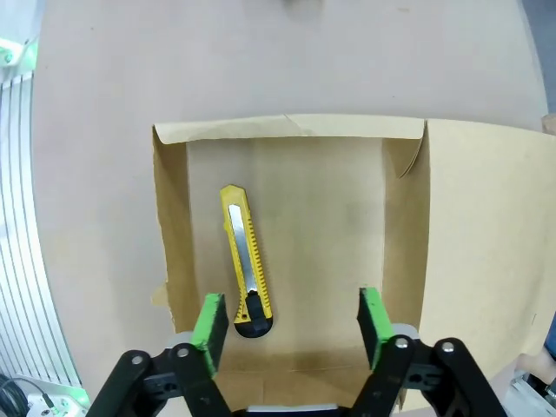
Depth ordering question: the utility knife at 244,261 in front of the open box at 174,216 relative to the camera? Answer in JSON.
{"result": false}
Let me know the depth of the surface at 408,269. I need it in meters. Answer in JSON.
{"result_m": 0.235}
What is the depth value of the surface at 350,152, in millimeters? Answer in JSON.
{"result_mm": 276}
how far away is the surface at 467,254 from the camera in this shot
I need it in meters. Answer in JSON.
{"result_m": 0.205}
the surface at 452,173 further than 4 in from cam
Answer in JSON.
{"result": true}
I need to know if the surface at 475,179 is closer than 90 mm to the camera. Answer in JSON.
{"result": false}
